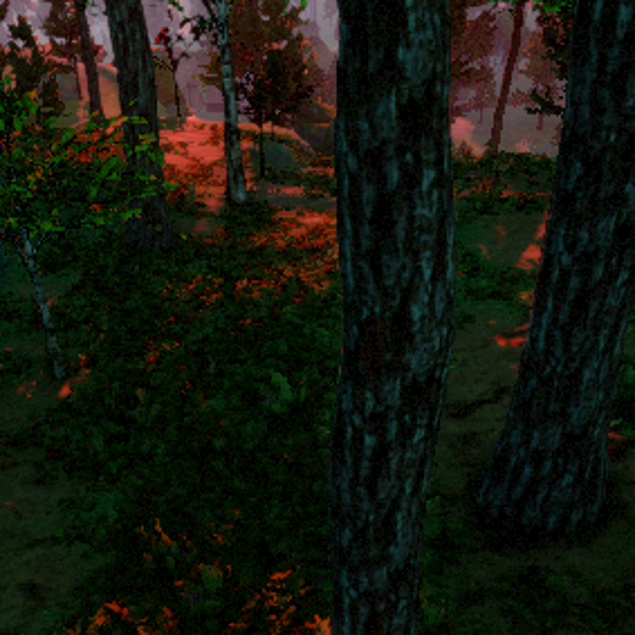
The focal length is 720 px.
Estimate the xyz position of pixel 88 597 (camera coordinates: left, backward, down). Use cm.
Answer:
(257, -741, 316)

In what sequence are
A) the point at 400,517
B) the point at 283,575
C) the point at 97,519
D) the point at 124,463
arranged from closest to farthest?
the point at 400,517
the point at 283,575
the point at 97,519
the point at 124,463

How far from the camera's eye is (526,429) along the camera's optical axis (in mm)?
8230

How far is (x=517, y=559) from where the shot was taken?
8114mm

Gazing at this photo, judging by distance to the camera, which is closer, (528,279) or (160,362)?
(160,362)

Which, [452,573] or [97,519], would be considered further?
[97,519]

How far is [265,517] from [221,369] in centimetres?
470

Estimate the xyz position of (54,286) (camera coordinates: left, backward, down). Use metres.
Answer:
(6.49, -17.35, -0.77)

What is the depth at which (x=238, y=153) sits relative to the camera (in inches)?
941

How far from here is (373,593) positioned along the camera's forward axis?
475 cm

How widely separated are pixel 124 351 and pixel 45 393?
197 centimetres

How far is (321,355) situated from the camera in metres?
13.5

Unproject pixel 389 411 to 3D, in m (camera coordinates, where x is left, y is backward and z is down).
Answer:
(-0.38, -4.15, 0.55)

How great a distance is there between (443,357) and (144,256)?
52.1 feet

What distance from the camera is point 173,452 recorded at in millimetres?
10330

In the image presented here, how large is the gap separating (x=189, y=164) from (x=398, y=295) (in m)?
24.9

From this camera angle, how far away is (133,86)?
706 inches

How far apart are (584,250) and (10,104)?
30.0 ft

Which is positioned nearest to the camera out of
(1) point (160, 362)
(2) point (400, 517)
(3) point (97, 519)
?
(2) point (400, 517)

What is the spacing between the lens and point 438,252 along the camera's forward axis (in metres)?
3.82

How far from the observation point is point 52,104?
135ft

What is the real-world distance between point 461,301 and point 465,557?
25.9ft
